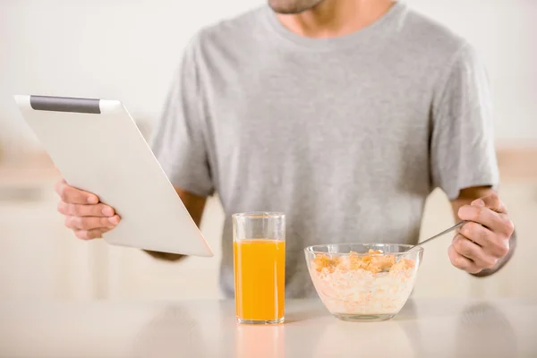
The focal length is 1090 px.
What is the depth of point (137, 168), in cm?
134.6
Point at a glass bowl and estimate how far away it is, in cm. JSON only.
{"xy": [363, 278], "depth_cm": 129.3}
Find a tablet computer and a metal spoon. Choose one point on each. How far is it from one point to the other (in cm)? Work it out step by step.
Tablet computer: pixel (114, 170), depth ≈ 137.8 cm
Metal spoon: pixel (438, 234), depth ≈ 138.1 cm
Difference across the image ≈ 41.9 cm
Depth difference = 138.1 - 137.8 = 0.3 cm
Total distance = √(difference across the image² + depth difference²) = √(41.9² + 0.3²) = 41.9 cm
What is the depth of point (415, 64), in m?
1.697
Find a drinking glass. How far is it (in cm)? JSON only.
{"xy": [259, 267], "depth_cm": 130.9}
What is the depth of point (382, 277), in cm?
129.7
